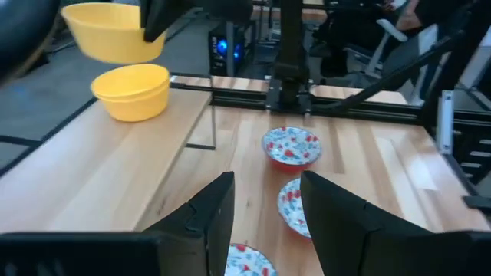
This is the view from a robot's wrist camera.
in my own camera frame should I move up or down so I'm pointing straight at the yellow bowl near <101, 34>
up
In the left-right direction, how far is the yellow bowl near <101, 34> from the fingers (m)?
left 0.168
